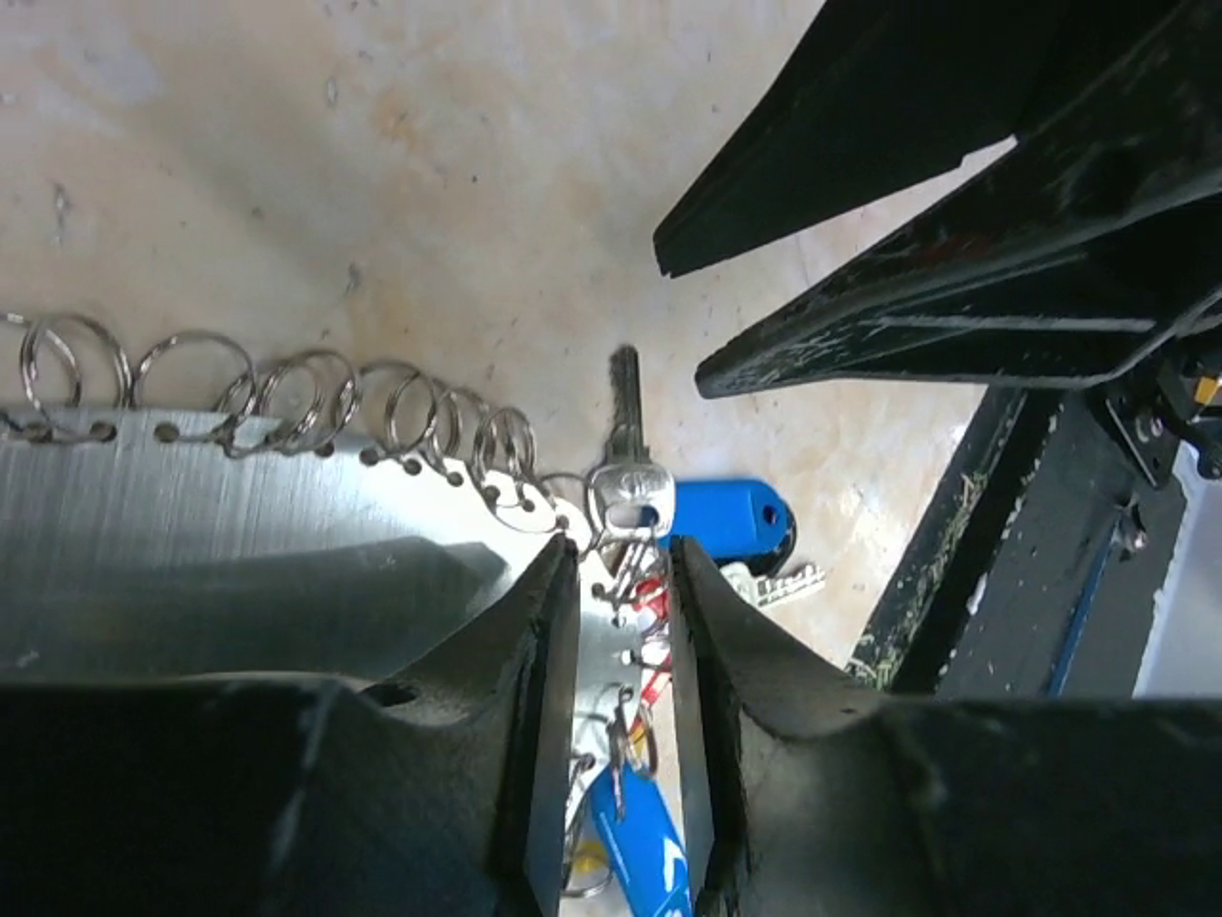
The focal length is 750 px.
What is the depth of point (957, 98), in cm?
12.5
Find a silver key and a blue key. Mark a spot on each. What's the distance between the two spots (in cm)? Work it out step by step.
Silver key: at (634, 488), depth ≈ 20.3 cm
Blue key: at (646, 858), depth ≈ 17.9 cm
Offset across the image ≈ 8.9 cm
Depth offset = 20.3 − 17.9 = 2.4 cm
Straight-line distance = √(offset across the image² + depth offset²) = √(8.9² + 2.4²) = 9.2 cm
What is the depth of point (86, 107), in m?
0.142
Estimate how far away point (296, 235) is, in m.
0.161
